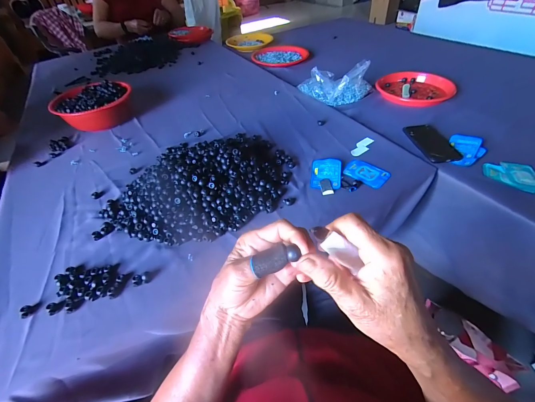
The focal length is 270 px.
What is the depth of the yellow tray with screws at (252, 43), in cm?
140.4
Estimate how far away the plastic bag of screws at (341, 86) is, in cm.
87.9
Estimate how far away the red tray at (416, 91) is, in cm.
88.7
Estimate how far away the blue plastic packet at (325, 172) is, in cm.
61.9
